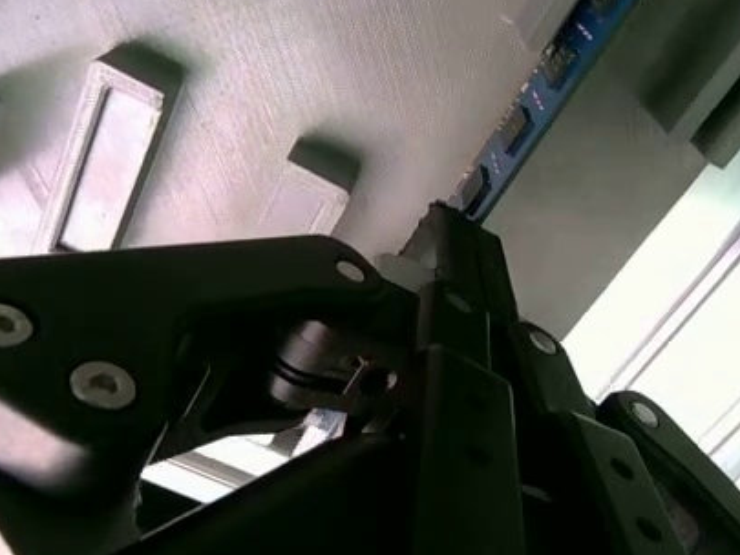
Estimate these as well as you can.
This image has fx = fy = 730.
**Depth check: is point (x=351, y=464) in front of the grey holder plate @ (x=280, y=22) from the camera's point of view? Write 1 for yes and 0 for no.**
1

